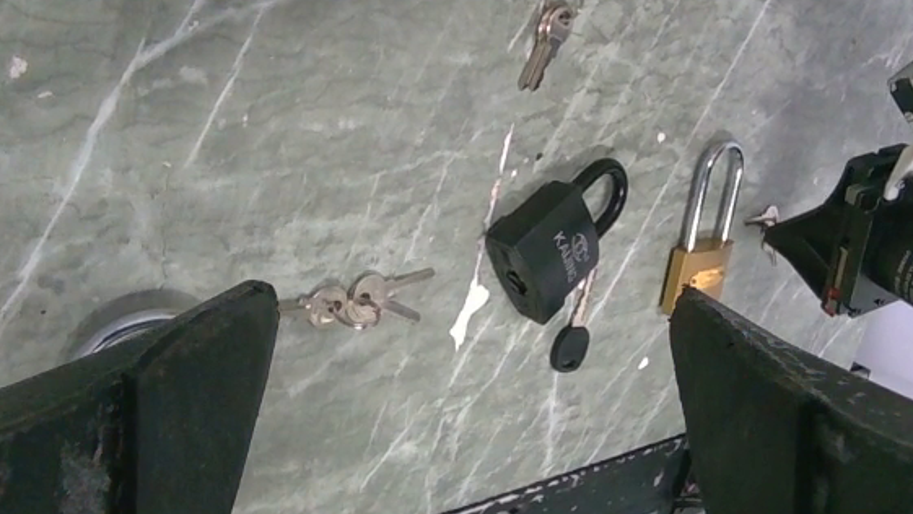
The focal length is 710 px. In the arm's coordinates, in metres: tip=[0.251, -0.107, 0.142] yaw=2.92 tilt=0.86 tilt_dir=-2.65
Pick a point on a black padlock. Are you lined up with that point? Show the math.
Black padlock: at (542, 241)
Going straight down, the gripper lands at: (227, 158)
Offset right in the picture ≈ 0.131 m
Offset up in the picture ≈ -0.059 m
Picture right, in the arm's axes = (cos(yaw), sin(yaw)) = (cos(2.92), sin(2.92)) = (-0.976, 0.220)
Picture up, in the arm's axes = (-sin(yaw), cos(yaw)) = (-0.220, -0.976)
Move = offset right × picture right + offset up × picture up = 0.131 × (-0.976, 0.220) + (-0.059) × (-0.220, -0.976) = (-0.115, 0.086) m
Target = tip + move = (0.251, -0.107) + (-0.115, 0.086) = (0.136, -0.021) m
Length of the move = √((-0.115)² + 0.086²) = 0.144 m
Lined up (within 0.02 m)? 0.144 ≥ 0.02, so no
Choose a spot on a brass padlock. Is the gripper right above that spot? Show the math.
Brass padlock: at (700, 254)
Going straight down, the gripper lands at: (227, 158)
Offset right in the picture ≈ 0.285 m
Offset up in the picture ≈ -0.114 m
Picture right, in the arm's axes = (cos(yaw), sin(yaw)) = (cos(2.92), sin(2.92)) = (-0.976, 0.220)
Picture up, in the arm's axes = (-sin(yaw), cos(yaw)) = (-0.220, -0.976)
Move = offset right × picture right + offset up × picture up = 0.285 × (-0.976, 0.220) + (-0.114) × (-0.220, -0.976) = (-0.253, 0.174) m
Target = tip + move = (0.251, -0.107) + (-0.253, 0.174) = (-0.002, 0.067) m
Length of the move = √((-0.253)² + 0.174²) = 0.307 m
Lined up (within 0.02 m)? 0.307 ≥ 0.02, so no
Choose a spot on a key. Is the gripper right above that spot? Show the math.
Key: at (555, 18)
Going straight down, the gripper lands at: (227, 158)
Offset right in the picture ≈ 0.151 m
Offset up in the picture ≈ 0.039 m
Picture right, in the arm's axes = (cos(yaw), sin(yaw)) = (cos(2.92), sin(2.92)) = (-0.976, 0.220)
Picture up, in the arm's axes = (-sin(yaw), cos(yaw)) = (-0.220, -0.976)
Move = offset right × picture right + offset up × picture up = 0.151 × (-0.976, 0.220) + 0.039 × (-0.220, -0.976) = (-0.156, -0.005) m
Target = tip + move = (0.251, -0.107) + (-0.156, -0.005) = (0.095, -0.112) m
Length of the move = √((-0.156)² + (-0.005)²) = 0.156 m
Lined up (within 0.02 m)? 0.156 ≥ 0.02, so no
